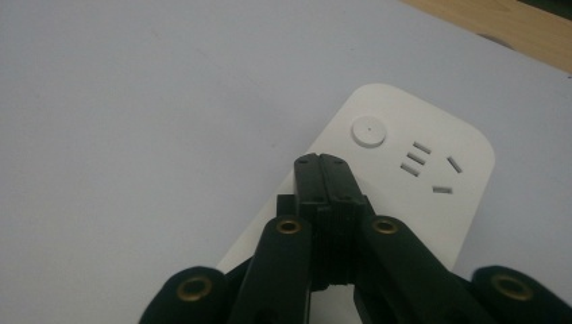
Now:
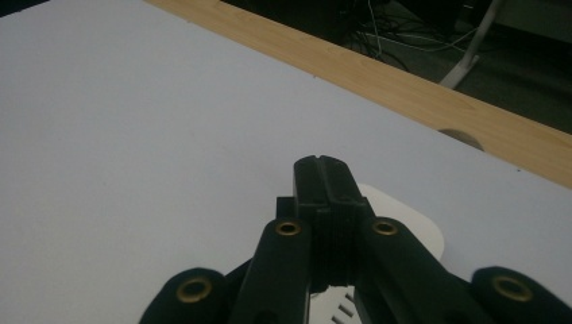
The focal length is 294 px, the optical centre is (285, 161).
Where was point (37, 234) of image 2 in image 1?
out of view
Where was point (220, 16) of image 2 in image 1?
out of view
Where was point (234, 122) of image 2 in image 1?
[210, 22]
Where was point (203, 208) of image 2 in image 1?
[173, 128]
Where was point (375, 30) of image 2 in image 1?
out of view
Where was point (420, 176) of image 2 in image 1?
[449, 86]
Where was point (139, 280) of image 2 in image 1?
[93, 219]
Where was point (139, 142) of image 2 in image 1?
[85, 48]
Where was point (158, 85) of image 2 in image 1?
out of view
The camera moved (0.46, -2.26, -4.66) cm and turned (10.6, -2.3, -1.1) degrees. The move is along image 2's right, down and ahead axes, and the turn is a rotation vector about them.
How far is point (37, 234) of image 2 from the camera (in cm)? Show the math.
Same point in image 1: out of view, so can't triangulate
Estimated depth ≈ 19.6 cm
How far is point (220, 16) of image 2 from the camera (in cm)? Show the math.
Same point in image 1: out of view, so can't triangulate
Estimated depth ≈ 41.8 cm
